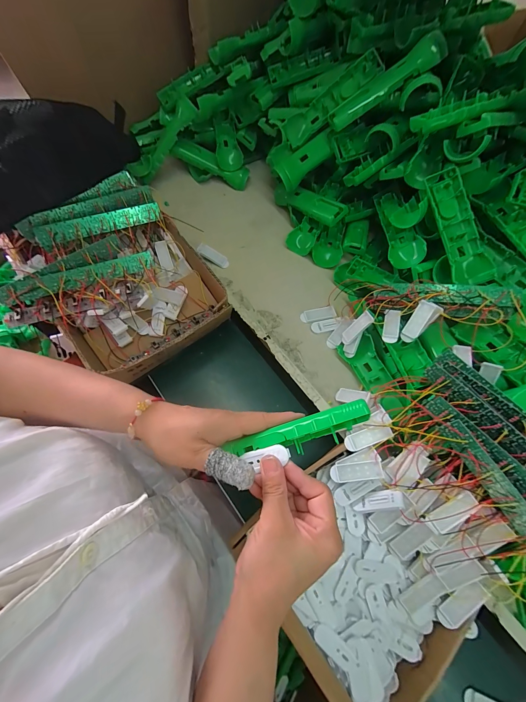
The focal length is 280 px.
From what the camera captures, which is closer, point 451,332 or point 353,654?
point 353,654

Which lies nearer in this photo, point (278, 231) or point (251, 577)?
point (251, 577)

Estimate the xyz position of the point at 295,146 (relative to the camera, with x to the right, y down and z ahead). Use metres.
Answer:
(0.053, -0.334, 0.464)

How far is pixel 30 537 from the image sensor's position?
0.169 meters

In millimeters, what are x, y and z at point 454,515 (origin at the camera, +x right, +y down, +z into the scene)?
(202, 174, 301)

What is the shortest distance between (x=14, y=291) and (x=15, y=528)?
0.297 meters

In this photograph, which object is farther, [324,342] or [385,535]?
[324,342]

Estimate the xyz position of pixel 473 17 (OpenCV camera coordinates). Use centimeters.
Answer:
(26.8, -42.4, 36.2)

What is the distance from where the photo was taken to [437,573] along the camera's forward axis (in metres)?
0.300

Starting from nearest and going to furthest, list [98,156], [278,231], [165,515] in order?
[165,515]
[98,156]
[278,231]

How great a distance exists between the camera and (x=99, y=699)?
0.500 ft

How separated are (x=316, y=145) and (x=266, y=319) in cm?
28.9

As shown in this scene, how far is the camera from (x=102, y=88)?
0.709 meters

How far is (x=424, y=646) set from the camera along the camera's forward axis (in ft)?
0.982

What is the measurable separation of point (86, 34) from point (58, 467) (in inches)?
32.31

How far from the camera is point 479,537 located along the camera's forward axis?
29.7 cm

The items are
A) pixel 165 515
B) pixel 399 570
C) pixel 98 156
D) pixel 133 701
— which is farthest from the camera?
pixel 98 156

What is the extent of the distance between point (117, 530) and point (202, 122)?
2.016 feet

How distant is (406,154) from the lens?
1.390ft

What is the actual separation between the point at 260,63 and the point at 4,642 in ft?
2.397

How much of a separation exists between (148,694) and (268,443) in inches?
6.59

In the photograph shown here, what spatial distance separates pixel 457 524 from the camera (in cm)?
29.6

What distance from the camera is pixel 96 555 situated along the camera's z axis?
0.193 m
